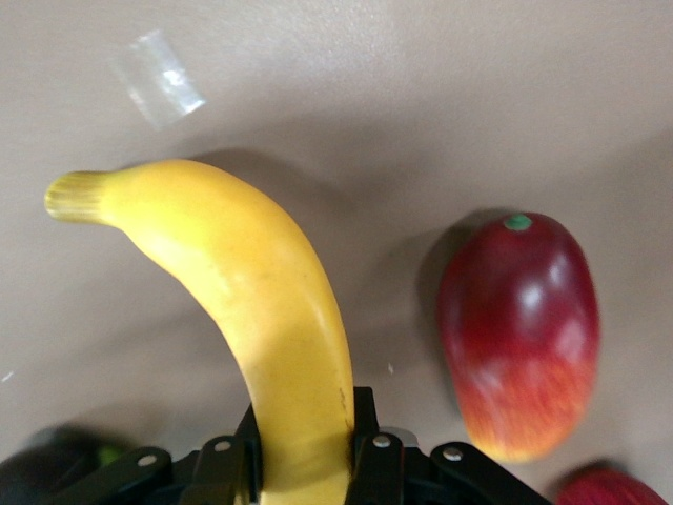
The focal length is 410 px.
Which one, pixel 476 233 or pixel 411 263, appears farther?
pixel 411 263

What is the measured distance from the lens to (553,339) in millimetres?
146

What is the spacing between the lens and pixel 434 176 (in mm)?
176

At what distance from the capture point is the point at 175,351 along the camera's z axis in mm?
199

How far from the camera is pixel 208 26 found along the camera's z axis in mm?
149

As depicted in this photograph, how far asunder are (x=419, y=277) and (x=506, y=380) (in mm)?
60

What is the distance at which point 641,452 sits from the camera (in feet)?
0.835

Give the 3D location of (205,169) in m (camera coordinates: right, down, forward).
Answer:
(-0.040, -0.026, 0.122)

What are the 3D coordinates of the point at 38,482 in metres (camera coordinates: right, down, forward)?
(-0.134, 0.100, 0.181)

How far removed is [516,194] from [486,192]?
1.4 centimetres

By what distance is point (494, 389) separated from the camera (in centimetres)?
15.9

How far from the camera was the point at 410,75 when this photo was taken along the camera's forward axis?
0.526 ft

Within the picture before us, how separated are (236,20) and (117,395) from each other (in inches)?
7.22

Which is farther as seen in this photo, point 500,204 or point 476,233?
point 500,204

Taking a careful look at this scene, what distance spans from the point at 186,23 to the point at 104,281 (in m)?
0.114

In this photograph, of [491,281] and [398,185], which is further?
[398,185]

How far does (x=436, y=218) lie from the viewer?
0.602ft

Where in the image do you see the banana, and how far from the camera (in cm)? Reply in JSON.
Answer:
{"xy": [263, 316], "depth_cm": 11.2}
